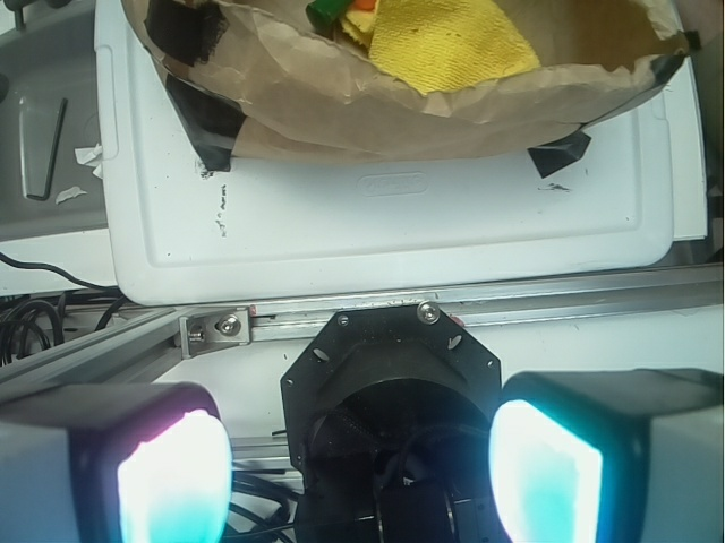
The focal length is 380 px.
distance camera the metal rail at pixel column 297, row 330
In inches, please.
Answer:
about 10.8 inches
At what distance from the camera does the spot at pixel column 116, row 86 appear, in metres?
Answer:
about 0.282 metres
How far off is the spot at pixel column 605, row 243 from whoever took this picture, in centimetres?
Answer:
about 25.1 centimetres
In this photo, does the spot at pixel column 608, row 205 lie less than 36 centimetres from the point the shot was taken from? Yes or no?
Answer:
yes
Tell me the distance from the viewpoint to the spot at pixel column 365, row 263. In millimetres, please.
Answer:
about 273 millimetres
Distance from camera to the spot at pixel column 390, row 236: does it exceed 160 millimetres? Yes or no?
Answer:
yes
